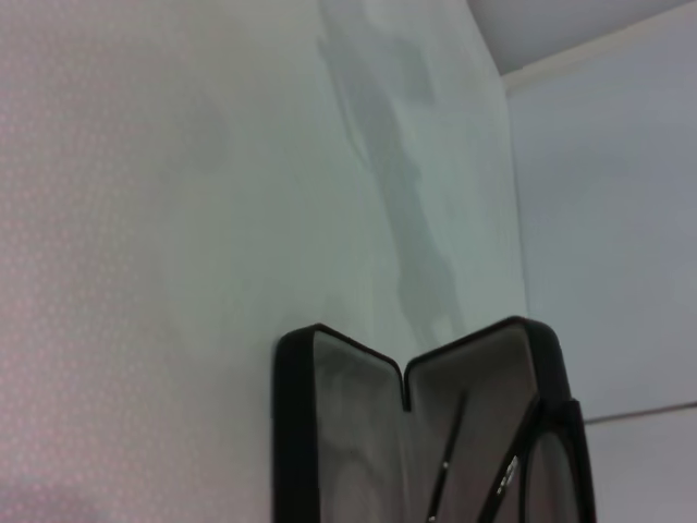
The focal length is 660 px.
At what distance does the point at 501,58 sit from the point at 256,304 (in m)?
0.51

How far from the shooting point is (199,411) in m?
0.16

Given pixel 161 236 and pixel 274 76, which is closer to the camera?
pixel 161 236

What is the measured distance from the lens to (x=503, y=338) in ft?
0.68

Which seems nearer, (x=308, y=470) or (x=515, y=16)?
(x=308, y=470)

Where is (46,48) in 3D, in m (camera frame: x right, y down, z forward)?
(-0.066, -0.046, 0.143)

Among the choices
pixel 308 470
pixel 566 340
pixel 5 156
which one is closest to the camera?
pixel 5 156

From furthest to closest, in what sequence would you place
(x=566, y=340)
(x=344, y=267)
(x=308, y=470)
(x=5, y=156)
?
(x=566, y=340) → (x=344, y=267) → (x=308, y=470) → (x=5, y=156)

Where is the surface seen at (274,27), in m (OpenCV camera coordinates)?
(-0.029, -0.084, 0.237)

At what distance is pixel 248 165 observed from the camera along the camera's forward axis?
7.91 inches

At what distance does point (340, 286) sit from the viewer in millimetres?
238

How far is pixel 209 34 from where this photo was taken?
0.650 ft

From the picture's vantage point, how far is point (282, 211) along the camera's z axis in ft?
0.70

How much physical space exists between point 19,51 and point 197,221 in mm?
57

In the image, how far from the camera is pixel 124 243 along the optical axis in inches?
5.90

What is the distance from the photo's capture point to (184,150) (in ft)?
0.58

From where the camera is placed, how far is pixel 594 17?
605mm

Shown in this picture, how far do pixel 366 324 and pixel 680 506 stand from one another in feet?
0.81

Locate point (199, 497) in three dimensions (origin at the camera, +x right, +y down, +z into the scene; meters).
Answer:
(-0.037, 0.055, 0.157)

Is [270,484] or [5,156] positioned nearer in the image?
[5,156]

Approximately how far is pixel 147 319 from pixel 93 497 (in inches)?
1.55

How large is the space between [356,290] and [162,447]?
0.371 feet

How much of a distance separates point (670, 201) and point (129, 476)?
45.6cm
